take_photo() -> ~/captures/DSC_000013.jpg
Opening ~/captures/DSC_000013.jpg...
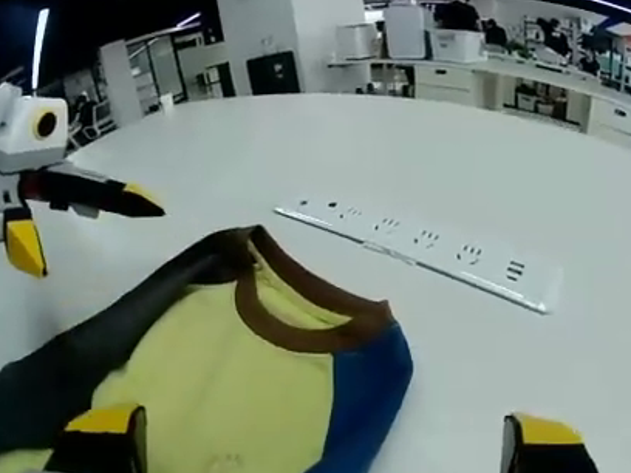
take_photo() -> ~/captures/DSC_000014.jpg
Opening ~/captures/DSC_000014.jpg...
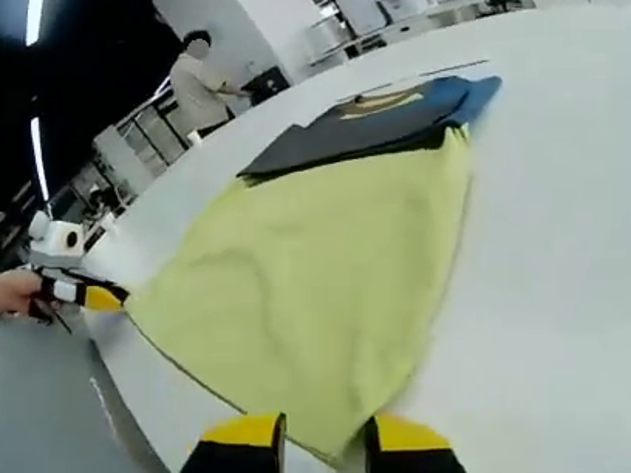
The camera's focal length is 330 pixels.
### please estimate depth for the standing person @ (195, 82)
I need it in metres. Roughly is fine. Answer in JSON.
{"estimate_m": 2.20}

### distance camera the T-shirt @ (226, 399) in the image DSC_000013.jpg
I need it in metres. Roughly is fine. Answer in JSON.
{"estimate_m": 0.17}

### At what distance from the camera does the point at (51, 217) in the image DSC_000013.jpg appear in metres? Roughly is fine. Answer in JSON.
{"estimate_m": 0.53}

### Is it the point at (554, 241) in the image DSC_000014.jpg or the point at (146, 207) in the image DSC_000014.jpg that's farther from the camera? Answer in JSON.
{"estimate": "point at (146, 207) in the image DSC_000014.jpg"}

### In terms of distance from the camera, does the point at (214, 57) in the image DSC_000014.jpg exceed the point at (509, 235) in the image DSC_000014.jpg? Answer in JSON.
{"estimate": true}

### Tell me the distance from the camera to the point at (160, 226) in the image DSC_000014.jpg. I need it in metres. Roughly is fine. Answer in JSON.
{"estimate_m": 0.60}

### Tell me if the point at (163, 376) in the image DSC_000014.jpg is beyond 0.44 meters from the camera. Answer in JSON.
{"estimate": false}

